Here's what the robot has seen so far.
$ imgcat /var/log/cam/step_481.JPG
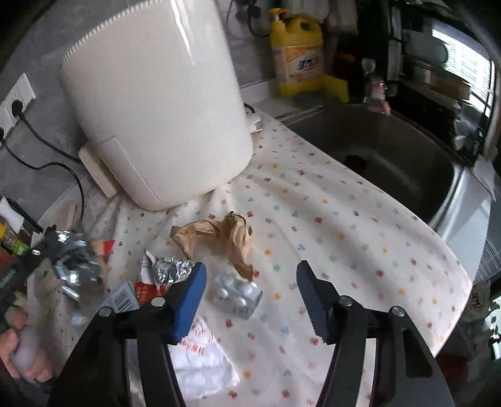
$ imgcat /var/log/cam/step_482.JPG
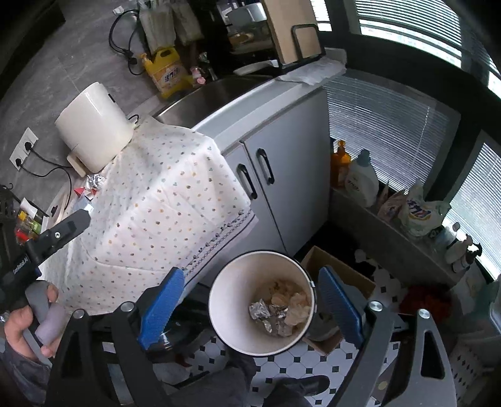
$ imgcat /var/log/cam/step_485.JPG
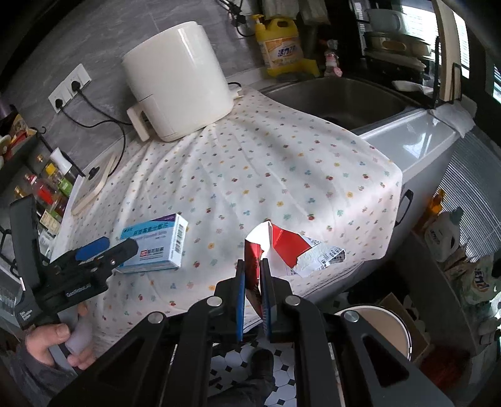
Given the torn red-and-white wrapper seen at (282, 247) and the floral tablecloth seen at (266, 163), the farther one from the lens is the floral tablecloth.
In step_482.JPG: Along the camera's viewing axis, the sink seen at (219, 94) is 611 mm out.
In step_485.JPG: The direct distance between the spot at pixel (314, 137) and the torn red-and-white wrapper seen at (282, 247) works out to 199 mm.
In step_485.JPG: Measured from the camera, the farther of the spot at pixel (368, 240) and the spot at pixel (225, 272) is the spot at pixel (368, 240).
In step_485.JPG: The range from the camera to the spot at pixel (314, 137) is 253 mm.
